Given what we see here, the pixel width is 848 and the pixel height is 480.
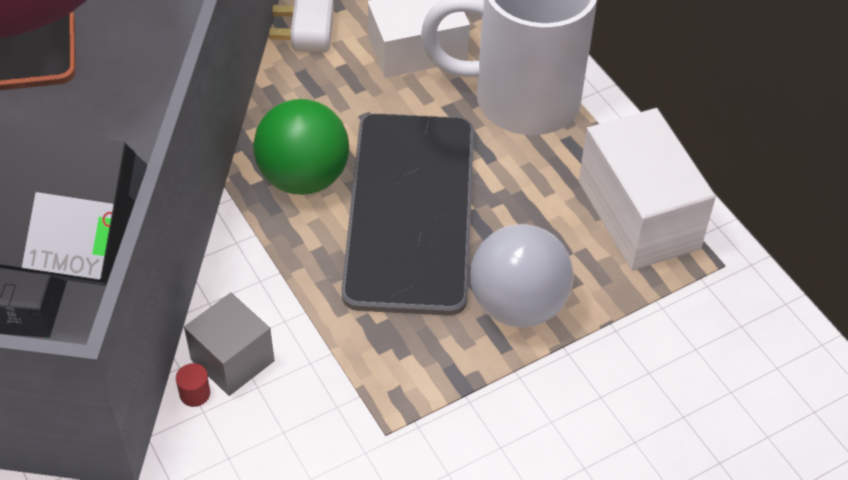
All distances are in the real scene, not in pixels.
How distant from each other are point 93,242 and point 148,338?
0.060m

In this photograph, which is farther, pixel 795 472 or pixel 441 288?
pixel 441 288

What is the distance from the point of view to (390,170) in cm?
83.1

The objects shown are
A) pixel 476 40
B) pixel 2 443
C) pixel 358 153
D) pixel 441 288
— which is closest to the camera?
pixel 2 443

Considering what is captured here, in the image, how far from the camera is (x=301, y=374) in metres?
0.753

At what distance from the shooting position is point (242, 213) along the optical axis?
81.9cm

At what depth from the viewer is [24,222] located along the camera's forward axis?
0.712 meters

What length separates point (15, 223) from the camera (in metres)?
0.712

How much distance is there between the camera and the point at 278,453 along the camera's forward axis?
723 mm

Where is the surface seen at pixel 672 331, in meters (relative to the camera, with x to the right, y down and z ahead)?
(0.140, 0.051, 0.775)

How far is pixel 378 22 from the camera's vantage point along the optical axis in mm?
876

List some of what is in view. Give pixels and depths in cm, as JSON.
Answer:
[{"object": "cap", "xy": [193, 385], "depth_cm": 72.7}, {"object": "phone", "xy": [410, 215], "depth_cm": 81.0}]

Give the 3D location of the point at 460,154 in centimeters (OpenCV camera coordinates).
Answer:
(2.2, -5.2, 84.0)

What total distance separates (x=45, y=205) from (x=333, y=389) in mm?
181

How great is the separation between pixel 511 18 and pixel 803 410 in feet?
0.896

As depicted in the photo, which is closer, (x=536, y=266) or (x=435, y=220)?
(x=536, y=266)

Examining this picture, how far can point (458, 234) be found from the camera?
2.631 ft

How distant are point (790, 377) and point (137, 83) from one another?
1.444ft
